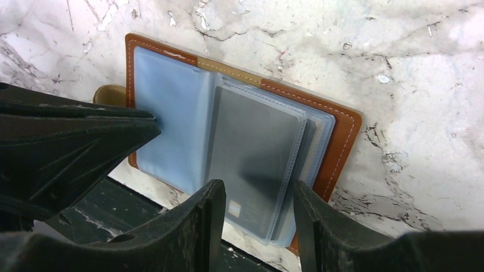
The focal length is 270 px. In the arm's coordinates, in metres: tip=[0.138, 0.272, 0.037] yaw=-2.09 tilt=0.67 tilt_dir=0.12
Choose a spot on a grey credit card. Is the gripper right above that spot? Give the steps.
Grey credit card: at (257, 128)
Where the gripper would land: (269, 176)
Error right in the image ≈ -0.007 m
Error up in the image ≈ 0.028 m
Image right, in the arm's axes = (cos(yaw), sin(yaw)) = (cos(-2.09), sin(-2.09)) = (-0.496, -0.868)
Image up, in the arm's axes = (-sin(yaw), cos(yaw)) = (0.868, -0.496)
Move = error right × image right + error up × image up = -0.007 × (-0.496, -0.868) + 0.028 × (0.868, -0.496) = (0.028, -0.008) m
Goal = tip + move = (0.138, 0.272) + (0.028, -0.008) = (0.166, 0.264) m
Length of the move = √(0.028² + (-0.008)²) = 0.029 m
Lined up (within 0.02 m)? 0.029 ≥ 0.02, so no
